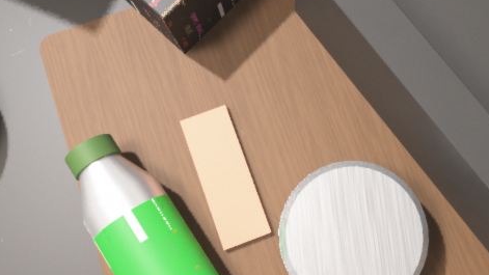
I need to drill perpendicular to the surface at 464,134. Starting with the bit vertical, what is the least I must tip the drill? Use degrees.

0

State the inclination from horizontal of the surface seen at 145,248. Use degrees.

7

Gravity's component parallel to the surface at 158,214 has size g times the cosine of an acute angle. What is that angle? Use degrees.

44

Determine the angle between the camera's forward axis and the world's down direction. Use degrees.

11

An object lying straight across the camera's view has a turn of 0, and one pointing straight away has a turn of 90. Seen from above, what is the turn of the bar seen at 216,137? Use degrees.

70

